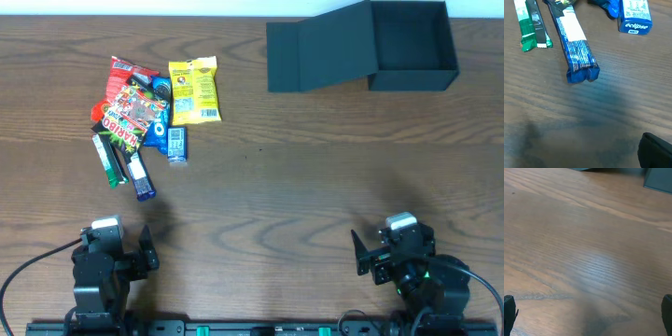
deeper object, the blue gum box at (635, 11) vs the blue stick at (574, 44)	the blue gum box
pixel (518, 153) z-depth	6.3in
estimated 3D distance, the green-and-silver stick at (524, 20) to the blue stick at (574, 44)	2.8in
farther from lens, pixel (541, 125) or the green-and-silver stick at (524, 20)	the green-and-silver stick at (524, 20)
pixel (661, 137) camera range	7.8in
